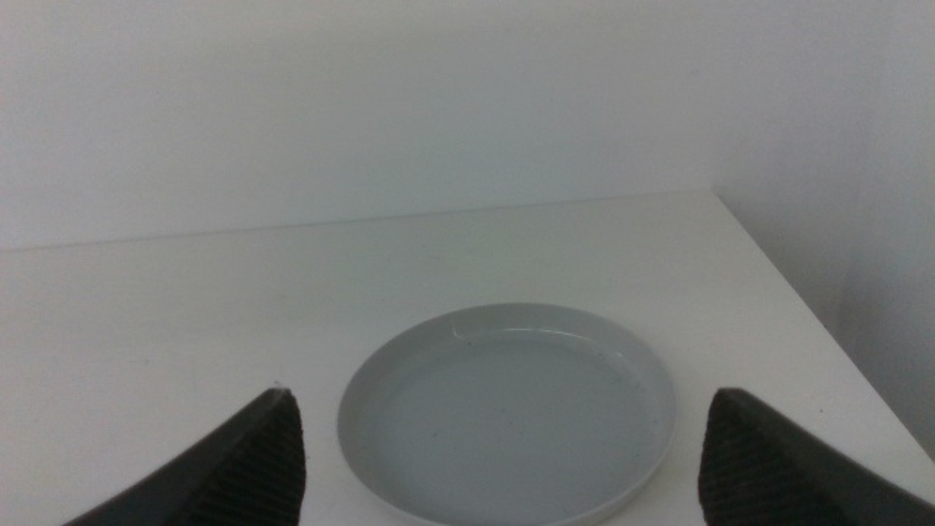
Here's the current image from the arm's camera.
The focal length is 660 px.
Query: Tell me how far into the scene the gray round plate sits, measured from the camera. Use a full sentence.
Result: Looking through the camera, the gray round plate is about 0.376 m away.
